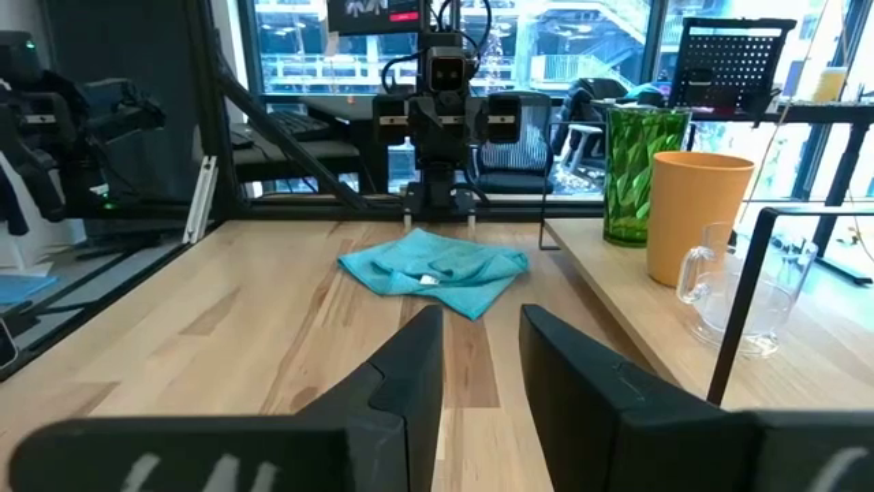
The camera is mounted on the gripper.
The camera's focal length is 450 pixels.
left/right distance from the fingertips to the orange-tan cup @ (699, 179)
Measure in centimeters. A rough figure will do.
Right by 21 centimetres
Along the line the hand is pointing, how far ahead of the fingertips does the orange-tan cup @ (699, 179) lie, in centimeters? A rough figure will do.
29 centimetres
